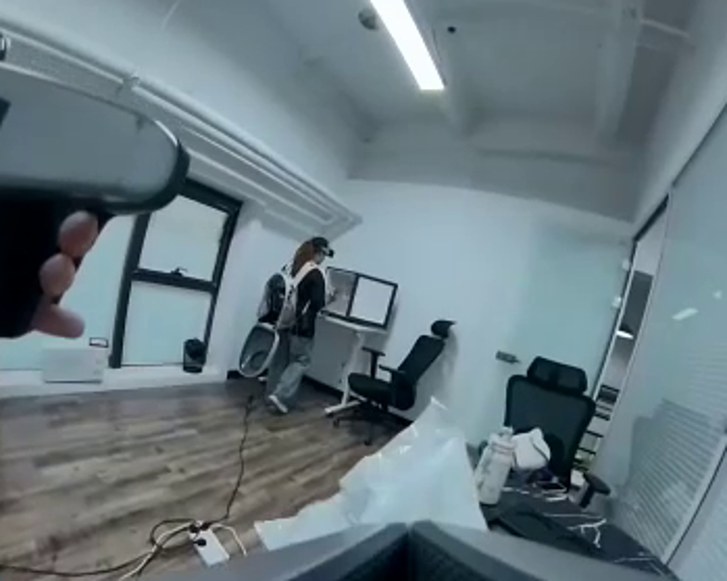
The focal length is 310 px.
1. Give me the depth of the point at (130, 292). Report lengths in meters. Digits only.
2.443
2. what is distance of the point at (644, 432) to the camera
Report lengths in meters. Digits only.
0.882
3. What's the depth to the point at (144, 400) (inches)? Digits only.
83.3
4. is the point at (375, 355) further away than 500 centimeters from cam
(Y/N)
N
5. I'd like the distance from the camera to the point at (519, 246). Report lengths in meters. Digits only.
2.684
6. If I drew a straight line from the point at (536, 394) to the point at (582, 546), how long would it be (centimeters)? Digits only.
131.5
